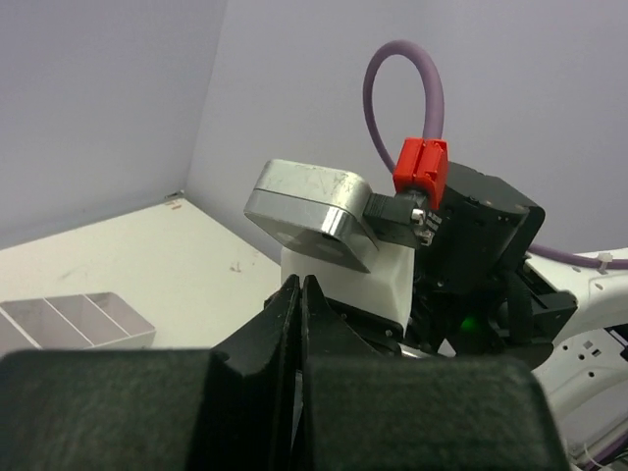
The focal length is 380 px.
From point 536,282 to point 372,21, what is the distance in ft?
1.89

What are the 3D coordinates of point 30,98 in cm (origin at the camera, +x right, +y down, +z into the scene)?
(-42.7, -20.6, 55.8)

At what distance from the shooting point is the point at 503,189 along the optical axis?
0.20 m

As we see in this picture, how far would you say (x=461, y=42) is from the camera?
61.1 cm

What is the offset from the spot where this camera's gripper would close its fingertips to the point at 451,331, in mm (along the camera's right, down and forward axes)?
(94, 36, 99)

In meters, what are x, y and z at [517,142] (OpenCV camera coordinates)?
(0.320, -0.155, 0.615)

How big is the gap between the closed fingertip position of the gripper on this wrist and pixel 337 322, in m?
0.05

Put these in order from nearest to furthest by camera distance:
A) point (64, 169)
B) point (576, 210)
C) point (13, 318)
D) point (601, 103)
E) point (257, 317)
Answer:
point (257, 317) → point (13, 318) → point (601, 103) → point (576, 210) → point (64, 169)

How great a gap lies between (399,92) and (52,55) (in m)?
0.55

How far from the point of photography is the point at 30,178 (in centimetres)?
62.3

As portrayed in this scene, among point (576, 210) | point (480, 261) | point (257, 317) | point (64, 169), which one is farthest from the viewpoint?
point (64, 169)

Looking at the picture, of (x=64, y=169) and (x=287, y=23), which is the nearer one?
(x=64, y=169)

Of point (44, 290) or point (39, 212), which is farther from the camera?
point (39, 212)

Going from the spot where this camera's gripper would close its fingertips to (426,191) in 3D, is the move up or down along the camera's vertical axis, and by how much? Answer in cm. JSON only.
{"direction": "up", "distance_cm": 4.0}

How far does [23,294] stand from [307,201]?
630 millimetres

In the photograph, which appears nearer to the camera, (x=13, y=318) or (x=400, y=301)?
(x=400, y=301)

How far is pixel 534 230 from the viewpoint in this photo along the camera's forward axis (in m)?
0.21

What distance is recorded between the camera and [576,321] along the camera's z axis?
0.27m

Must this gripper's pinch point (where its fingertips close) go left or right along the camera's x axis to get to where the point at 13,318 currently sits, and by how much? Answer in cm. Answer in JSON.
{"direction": "left", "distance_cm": 30.7}

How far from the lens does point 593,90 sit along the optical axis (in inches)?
21.63

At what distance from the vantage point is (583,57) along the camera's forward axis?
1.782 feet

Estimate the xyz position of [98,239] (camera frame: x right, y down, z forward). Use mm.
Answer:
(-418, 3, 716)

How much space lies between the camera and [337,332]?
0.300ft

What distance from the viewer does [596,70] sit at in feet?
1.77

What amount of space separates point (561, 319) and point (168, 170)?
863 millimetres

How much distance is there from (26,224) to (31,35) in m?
0.31

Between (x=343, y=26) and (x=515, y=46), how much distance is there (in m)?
0.29
